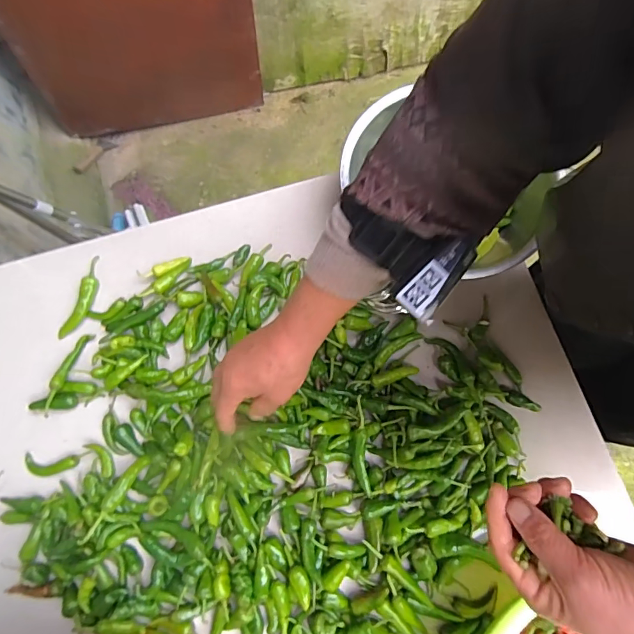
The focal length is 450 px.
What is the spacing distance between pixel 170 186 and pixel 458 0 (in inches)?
42.02

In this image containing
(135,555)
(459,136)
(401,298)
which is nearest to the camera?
(459,136)

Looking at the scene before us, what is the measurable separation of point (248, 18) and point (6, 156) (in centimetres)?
76.3

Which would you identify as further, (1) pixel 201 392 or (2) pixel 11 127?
(2) pixel 11 127

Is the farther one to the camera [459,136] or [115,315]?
[115,315]

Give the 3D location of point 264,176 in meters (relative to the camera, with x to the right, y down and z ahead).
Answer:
(-0.170, -0.454, 1.435)

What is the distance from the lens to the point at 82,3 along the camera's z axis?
1125 millimetres

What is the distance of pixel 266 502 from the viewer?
53.6 centimetres

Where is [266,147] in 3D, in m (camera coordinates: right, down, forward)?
(-0.166, -0.555, 1.458)

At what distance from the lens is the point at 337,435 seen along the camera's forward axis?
551 mm

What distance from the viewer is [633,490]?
1.167 metres

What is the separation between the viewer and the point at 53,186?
51.60 inches

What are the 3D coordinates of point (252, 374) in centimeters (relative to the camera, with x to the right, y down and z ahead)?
(-5.7, 5.1, 39.6)

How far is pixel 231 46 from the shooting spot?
4.369ft

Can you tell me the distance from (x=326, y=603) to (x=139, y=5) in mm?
1401

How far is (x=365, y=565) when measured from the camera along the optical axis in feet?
1.715

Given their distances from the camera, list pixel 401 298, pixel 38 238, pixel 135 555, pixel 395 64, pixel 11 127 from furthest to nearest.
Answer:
1. pixel 395 64
2. pixel 11 127
3. pixel 38 238
4. pixel 135 555
5. pixel 401 298

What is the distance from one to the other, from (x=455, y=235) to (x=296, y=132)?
4.282 feet

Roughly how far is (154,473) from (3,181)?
99.4 centimetres

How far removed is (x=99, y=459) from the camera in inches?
22.18

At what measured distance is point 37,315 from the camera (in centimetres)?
63.6

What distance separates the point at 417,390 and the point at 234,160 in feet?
3.829
